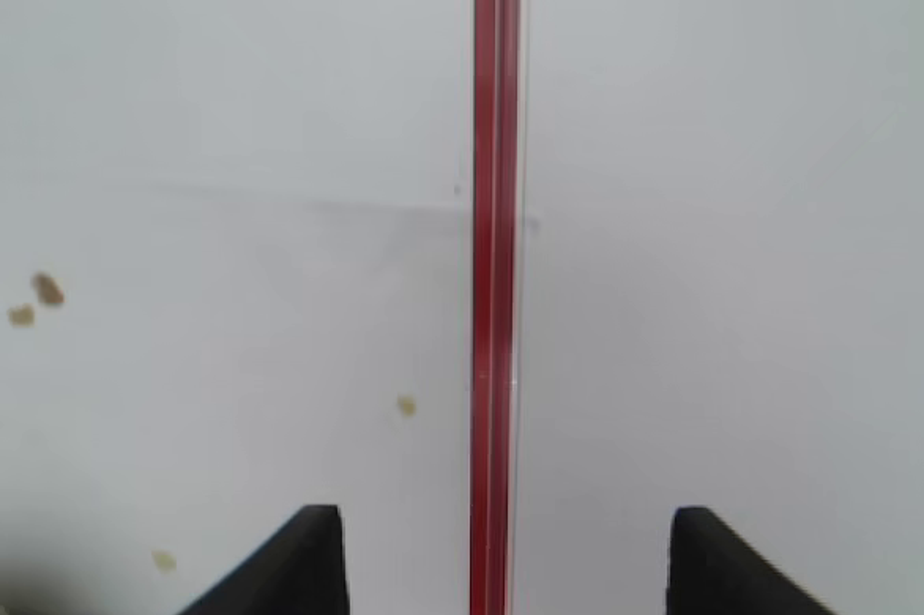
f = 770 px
(1) Estimate the gripper-frame move that brings the fingertips to the red strip. Roughly is fine.
Solution: 2mm to the left, 64mm up and 91mm forward, gripper frame.
